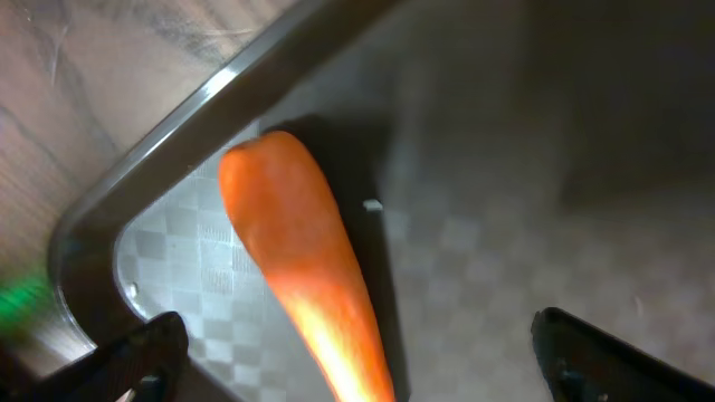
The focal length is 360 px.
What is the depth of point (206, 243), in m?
0.13
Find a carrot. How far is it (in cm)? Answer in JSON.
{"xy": [279, 201], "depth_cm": 10.4}
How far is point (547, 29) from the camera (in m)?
0.10
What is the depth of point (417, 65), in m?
0.10
